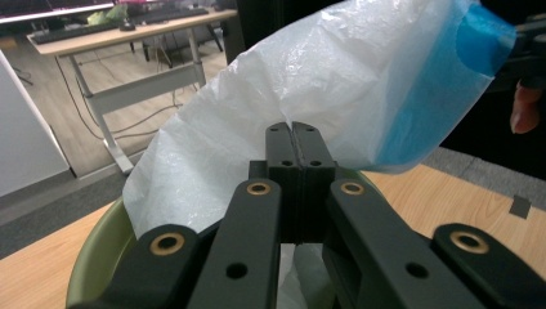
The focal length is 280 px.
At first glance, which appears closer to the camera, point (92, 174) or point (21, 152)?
point (21, 152)

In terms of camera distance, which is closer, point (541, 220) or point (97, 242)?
point (97, 242)

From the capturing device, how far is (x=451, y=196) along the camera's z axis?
1.533 feet

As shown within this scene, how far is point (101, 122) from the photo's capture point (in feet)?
5.597

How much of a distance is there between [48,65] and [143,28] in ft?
10.955

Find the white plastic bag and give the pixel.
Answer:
[271,83]

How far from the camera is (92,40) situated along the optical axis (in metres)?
1.276

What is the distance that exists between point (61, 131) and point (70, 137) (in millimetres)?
164

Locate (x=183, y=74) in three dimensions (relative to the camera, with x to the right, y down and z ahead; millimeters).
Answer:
(-634, -571, 1980)

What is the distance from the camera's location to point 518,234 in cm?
39.7

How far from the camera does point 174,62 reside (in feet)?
10.546

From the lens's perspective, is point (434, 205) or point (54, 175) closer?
point (434, 205)

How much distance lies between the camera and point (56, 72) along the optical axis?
3.383 meters

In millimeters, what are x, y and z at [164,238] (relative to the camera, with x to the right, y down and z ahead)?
(-24, 18, 61)

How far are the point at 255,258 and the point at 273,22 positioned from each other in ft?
5.672

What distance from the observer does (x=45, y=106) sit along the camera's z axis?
2.542 metres

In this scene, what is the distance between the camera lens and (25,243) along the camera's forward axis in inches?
49.24

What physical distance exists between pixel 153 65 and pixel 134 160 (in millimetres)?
2062
